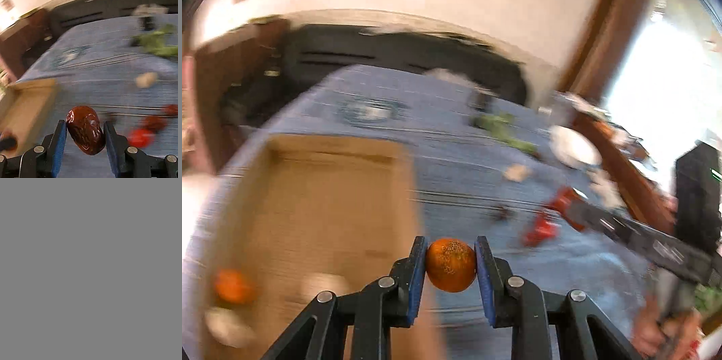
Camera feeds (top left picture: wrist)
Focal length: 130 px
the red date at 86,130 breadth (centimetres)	2.7
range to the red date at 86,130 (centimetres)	10.4
